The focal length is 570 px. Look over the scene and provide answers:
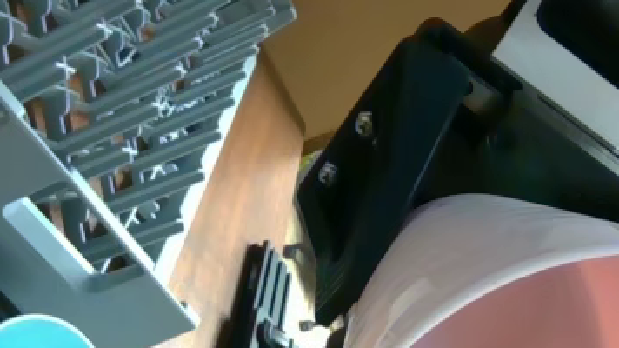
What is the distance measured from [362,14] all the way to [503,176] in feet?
2.309

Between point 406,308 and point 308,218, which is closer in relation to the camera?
point 406,308

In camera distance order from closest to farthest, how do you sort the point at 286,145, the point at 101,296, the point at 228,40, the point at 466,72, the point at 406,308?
the point at 406,308 < the point at 466,72 < the point at 101,296 < the point at 228,40 < the point at 286,145

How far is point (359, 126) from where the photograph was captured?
0.550 ft

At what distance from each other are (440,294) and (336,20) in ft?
2.609

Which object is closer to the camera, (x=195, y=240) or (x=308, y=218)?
(x=308, y=218)

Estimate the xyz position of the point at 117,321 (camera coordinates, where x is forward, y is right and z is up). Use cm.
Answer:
(30.8, -10.5, -8.1)

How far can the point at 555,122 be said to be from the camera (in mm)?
159

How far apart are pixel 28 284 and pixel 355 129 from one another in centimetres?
21.8

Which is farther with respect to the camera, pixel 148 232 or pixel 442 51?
pixel 148 232

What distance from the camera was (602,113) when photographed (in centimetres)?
16.5

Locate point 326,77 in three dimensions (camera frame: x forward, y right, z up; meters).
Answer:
(0.893, 0.026, 0.148)

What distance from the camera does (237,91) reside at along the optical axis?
597 mm

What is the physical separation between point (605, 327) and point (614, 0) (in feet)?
0.273

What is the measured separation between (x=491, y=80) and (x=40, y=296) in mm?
256

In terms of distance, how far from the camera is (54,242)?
0.290m

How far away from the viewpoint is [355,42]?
85.6 cm

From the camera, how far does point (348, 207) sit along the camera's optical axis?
15.9 cm

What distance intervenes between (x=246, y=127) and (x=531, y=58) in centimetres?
57.6

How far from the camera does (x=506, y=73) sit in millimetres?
165

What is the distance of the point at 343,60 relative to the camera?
87.3cm

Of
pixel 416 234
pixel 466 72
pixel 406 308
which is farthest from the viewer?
pixel 466 72

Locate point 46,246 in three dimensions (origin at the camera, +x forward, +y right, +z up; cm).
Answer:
(28.8, -13.3, -3.7)
